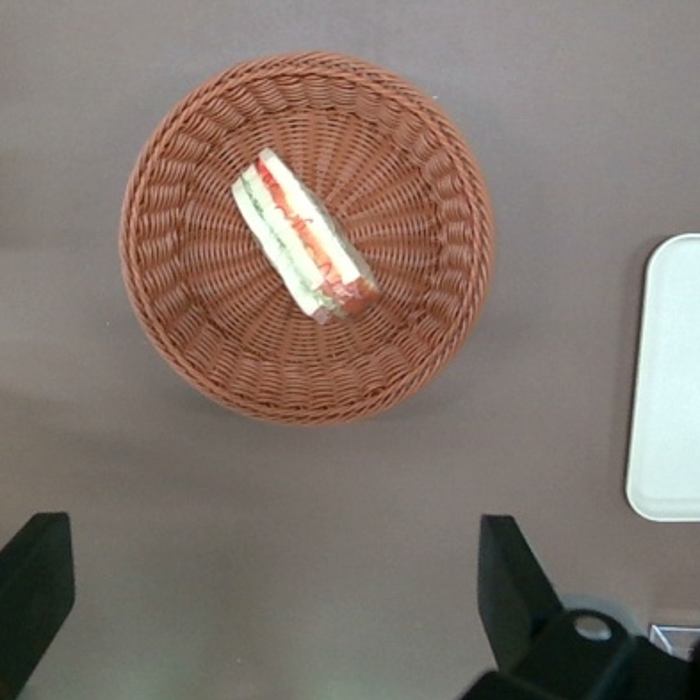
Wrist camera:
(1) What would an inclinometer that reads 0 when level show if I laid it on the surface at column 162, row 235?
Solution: 56 degrees.
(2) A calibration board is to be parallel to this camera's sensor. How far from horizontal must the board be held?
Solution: 15 degrees.
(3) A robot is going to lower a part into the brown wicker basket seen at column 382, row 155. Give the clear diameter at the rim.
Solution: 0.275 m.
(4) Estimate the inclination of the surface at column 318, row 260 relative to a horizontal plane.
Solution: 37 degrees.
